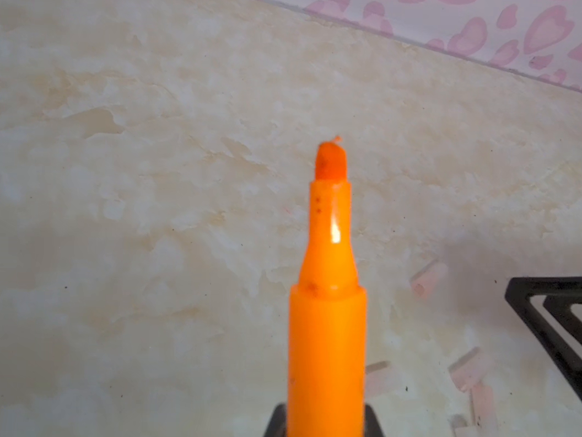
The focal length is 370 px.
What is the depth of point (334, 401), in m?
0.065
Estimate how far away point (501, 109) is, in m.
0.524
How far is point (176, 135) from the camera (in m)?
0.324
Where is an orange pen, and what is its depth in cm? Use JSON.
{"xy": [329, 298], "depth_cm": 6.7}
